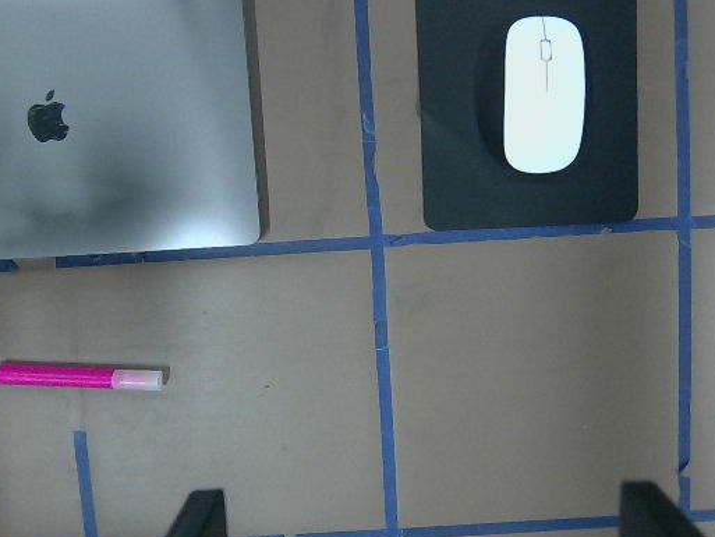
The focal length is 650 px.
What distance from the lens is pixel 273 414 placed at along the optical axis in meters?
0.52

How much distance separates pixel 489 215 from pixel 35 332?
370mm

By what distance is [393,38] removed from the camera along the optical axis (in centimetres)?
48.5

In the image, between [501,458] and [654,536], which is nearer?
[654,536]

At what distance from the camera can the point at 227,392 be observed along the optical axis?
522 millimetres

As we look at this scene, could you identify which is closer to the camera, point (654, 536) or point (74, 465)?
point (654, 536)

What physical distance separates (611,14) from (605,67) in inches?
1.52

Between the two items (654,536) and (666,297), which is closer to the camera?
(654,536)

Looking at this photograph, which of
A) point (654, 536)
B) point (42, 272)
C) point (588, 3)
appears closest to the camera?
point (654, 536)

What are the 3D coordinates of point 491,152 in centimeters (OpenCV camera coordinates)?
(10.2, -8.9, 49.4)

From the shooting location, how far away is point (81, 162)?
1.625 ft

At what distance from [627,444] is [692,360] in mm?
84

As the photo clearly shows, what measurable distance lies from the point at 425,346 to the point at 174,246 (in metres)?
0.21

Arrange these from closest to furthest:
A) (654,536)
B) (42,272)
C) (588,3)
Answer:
1. (654,536)
2. (588,3)
3. (42,272)

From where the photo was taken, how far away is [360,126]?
0.49 metres

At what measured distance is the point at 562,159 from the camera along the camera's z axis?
1.568 ft

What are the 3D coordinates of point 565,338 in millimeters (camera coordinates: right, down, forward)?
(165, 55, 511)

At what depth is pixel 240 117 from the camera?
1.605 ft

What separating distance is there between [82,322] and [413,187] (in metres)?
0.28

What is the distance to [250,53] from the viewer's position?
19.21 inches

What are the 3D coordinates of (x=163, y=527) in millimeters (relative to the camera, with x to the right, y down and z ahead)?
(-159, 214, 537)

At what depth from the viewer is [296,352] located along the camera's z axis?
1.696 ft

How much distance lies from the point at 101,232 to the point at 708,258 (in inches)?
18.58
